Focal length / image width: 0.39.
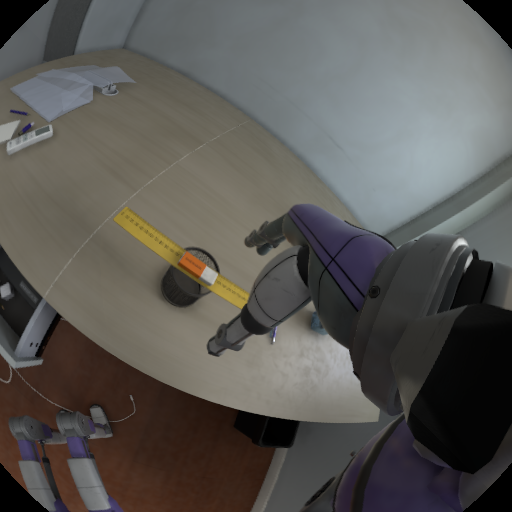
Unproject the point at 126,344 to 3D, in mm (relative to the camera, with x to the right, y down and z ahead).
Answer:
(-218, 149, 261)

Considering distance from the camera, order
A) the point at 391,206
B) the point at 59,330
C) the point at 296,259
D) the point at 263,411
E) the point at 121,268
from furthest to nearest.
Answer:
the point at 391,206
the point at 59,330
the point at 263,411
the point at 121,268
the point at 296,259

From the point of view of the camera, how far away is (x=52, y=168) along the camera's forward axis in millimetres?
253

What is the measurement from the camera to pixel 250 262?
1.652ft

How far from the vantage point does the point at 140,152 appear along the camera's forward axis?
0.43 metres

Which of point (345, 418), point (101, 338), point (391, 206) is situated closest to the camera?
point (101, 338)

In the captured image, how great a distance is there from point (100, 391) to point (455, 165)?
91.54 inches

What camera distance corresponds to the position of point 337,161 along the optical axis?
3.296 ft

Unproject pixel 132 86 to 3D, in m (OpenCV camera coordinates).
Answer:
(-0.530, -0.727, 0.507)

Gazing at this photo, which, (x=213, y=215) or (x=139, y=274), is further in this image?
(x=213, y=215)

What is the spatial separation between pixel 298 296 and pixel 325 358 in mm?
553

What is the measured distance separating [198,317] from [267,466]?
1.43 meters

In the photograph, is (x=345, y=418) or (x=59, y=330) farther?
(x=59, y=330)

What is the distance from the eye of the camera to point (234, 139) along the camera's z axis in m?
0.73

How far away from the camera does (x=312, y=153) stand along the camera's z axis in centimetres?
102.0

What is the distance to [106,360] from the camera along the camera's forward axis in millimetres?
686

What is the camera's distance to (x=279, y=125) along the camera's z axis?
0.95 metres

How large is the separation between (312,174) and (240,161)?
568 millimetres

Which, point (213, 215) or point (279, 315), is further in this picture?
point (213, 215)

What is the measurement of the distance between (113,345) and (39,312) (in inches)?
7.68

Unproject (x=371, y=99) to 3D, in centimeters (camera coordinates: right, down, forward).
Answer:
(59.5, -80.6, 67.0)

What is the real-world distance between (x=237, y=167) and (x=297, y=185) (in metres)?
0.34

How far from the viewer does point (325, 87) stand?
711mm
